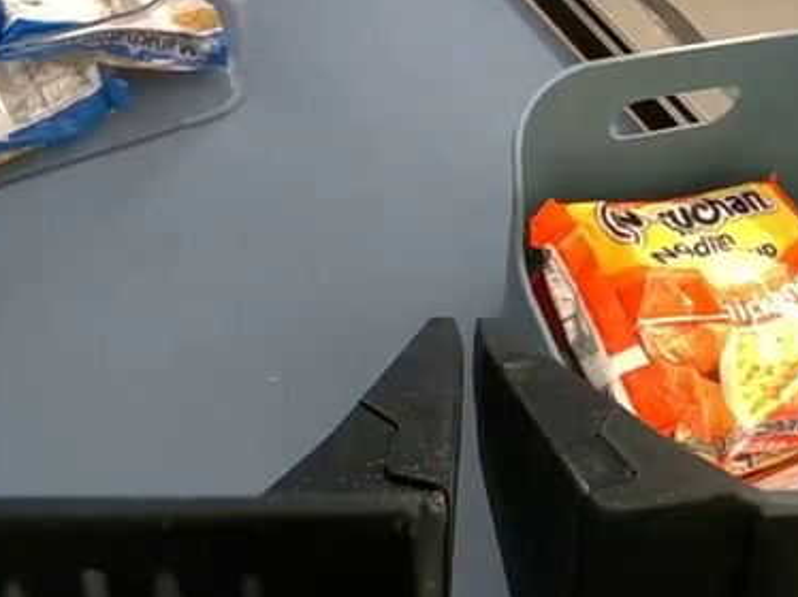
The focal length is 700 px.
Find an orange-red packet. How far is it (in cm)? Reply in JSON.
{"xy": [775, 372], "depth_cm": 23.5}
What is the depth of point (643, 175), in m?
0.302
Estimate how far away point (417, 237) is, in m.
0.347
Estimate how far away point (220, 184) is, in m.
0.354
